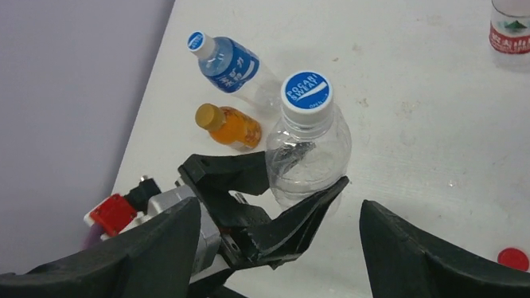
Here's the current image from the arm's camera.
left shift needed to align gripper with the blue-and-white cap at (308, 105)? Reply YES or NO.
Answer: NO.
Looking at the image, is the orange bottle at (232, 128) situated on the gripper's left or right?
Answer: Hmm, left.
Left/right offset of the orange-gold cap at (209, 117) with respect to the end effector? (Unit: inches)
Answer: 4.4 inches left, approximately.
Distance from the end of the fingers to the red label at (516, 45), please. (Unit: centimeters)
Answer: I estimate 39.9 centimeters.
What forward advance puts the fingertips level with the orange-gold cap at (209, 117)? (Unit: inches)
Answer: Looks like 12.1 inches.
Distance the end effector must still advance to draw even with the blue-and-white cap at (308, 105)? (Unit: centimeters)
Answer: Around 5.9 centimeters to go.
